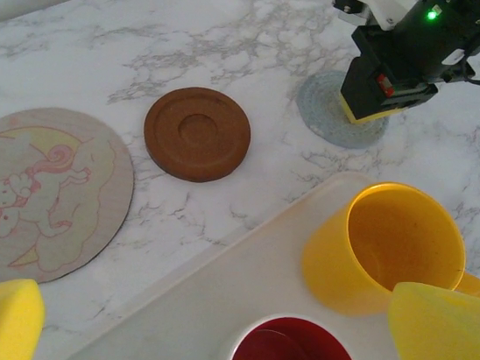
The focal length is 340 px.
If this photo were cut into a left photo and a right photo, which one, right or left, would the yellow cup mostly fit into? -> right
Hit the yellow cup from its right side, as seen in the image: would it move toward the picture's middle? -> yes
